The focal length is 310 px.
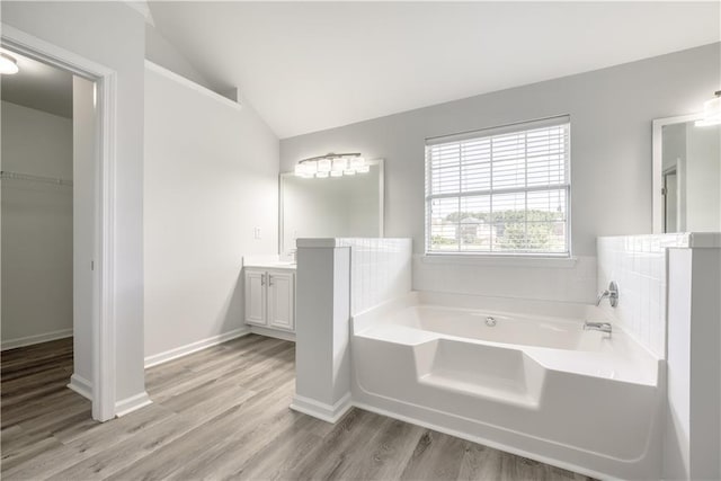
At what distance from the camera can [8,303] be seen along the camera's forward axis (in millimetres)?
2984

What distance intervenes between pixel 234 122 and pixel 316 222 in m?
1.36

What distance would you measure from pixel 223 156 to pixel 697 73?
12.5ft

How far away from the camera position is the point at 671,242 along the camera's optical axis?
1.26 metres

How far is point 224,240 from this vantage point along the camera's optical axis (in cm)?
319

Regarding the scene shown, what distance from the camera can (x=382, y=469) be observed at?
1430 mm

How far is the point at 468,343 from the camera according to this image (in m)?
1.87

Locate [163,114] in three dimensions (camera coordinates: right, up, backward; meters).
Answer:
(-1.67, 1.07, -2.65)

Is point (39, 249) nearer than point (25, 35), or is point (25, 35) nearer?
point (25, 35)

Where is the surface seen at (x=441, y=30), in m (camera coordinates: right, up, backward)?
(0.59, 1.52, -2.28)

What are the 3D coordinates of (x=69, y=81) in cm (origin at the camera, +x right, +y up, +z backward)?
(-250, 136, -268)

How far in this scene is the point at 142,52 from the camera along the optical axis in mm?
1975

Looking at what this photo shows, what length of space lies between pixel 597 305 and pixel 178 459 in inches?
108

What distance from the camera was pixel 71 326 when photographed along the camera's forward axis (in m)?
3.45

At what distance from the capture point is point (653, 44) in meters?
2.11

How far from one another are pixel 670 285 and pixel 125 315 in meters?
2.76

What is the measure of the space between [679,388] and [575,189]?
1.61m

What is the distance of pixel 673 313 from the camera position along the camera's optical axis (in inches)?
50.0

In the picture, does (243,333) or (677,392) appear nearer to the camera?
(677,392)

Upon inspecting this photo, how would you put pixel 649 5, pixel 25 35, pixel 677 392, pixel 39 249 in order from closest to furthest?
pixel 677 392 → pixel 25 35 → pixel 649 5 → pixel 39 249

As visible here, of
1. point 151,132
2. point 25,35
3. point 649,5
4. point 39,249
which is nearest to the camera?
point 25,35

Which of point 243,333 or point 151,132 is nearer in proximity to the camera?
point 151,132

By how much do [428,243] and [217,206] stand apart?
6.93ft
